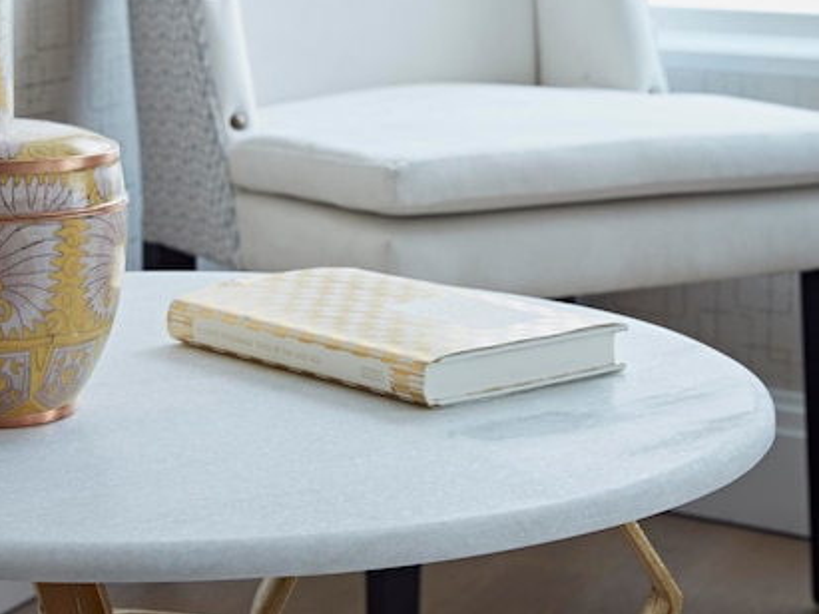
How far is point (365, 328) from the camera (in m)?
1.73
